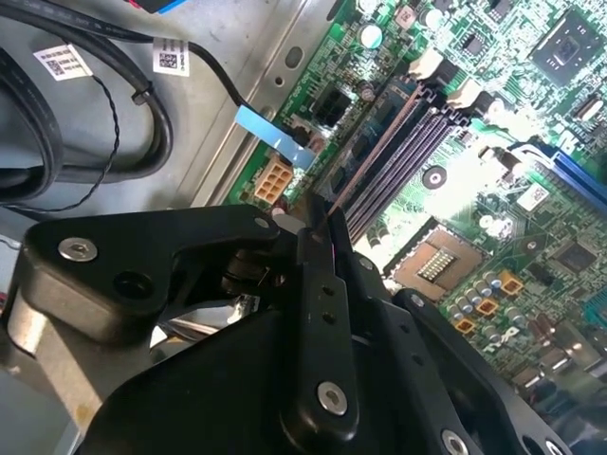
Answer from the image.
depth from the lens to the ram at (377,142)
~16.4 cm

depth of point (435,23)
~14.3 cm

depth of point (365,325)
~9.4 cm

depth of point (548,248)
~20.7 cm

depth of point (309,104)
~15.9 cm

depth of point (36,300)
~6.6 cm

